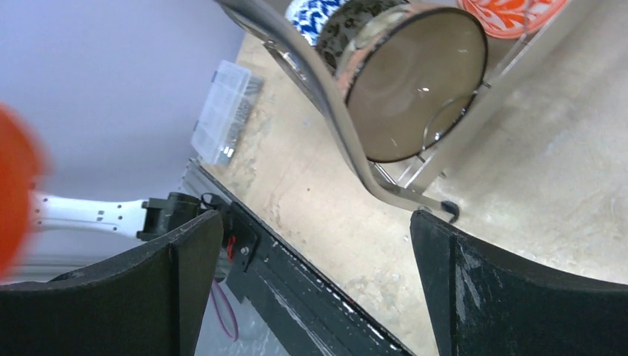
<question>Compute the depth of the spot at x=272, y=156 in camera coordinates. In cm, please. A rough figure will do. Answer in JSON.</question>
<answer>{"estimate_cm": 56}</answer>
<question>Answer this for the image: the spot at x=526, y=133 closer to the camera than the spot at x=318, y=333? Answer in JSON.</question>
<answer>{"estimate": true}</answer>
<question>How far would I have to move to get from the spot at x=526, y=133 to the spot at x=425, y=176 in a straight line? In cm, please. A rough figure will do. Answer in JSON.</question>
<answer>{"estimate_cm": 10}</answer>
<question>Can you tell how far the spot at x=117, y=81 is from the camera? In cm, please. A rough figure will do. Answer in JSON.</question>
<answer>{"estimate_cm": 66}</answer>
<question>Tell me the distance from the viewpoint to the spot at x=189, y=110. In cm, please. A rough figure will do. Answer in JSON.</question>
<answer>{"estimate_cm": 77}</answer>
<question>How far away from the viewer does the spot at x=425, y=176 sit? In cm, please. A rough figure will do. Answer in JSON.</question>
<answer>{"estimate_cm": 27}</answer>
